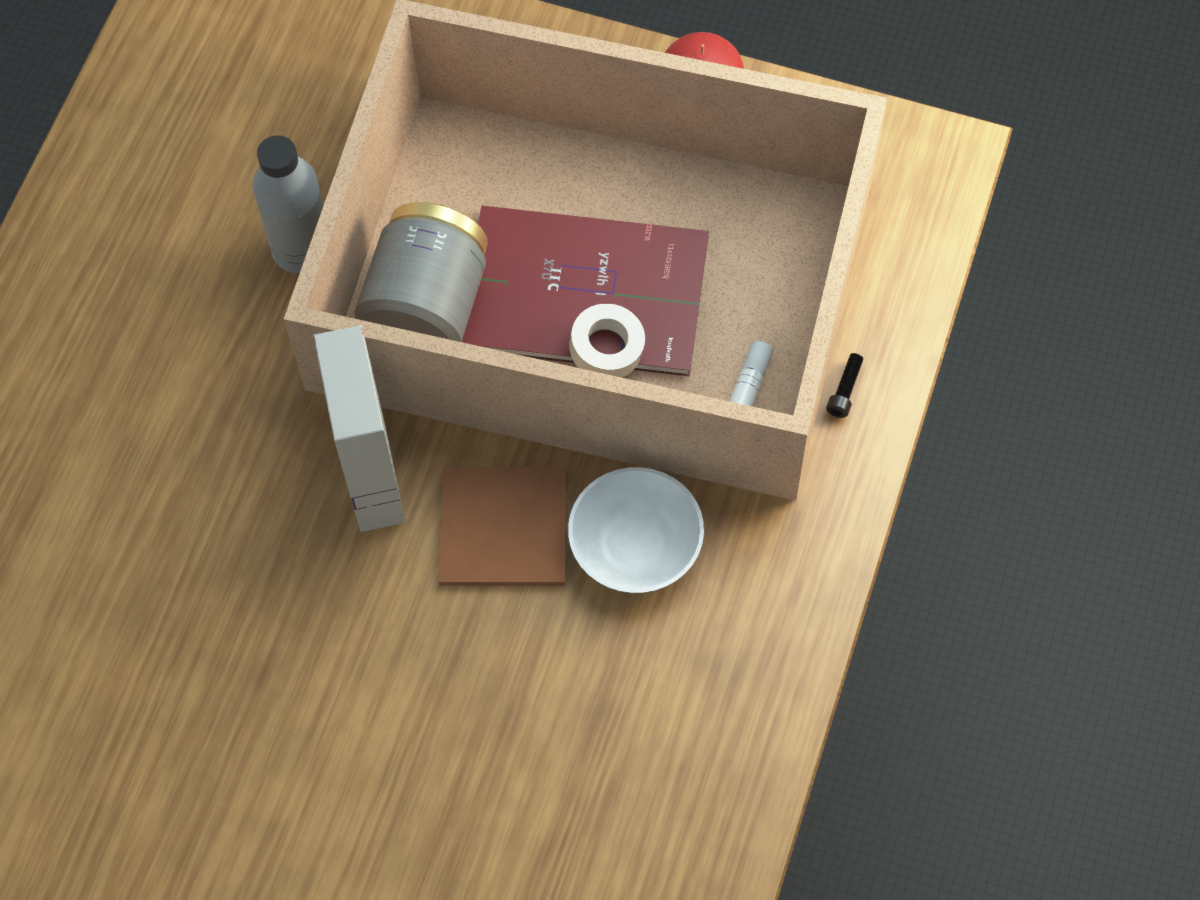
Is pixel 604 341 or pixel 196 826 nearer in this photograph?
pixel 196 826

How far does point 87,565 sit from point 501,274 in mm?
400

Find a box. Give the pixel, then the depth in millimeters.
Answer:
(359, 427), 1579 millimeters

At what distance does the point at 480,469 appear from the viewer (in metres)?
1.740

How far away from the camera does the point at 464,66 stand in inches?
72.15

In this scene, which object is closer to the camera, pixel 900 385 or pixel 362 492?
pixel 362 492

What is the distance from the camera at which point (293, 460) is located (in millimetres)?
1754

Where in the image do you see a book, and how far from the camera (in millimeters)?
(582, 275), 1804 millimeters

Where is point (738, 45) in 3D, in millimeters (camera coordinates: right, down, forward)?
(170, -496, 2735)

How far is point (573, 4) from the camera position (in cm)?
276.4

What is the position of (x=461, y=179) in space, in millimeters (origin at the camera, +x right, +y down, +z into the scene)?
(-115, -225, 1857)

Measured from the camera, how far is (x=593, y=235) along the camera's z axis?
1.820 meters

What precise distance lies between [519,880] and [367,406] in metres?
0.359

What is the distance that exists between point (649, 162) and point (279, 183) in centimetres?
32.4

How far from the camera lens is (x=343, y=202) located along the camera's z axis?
5.633ft

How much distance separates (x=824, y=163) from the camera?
182.8cm

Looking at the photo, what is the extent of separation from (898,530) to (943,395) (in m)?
0.176

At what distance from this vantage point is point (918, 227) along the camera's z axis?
1.835 m

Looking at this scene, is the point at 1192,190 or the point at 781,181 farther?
the point at 1192,190
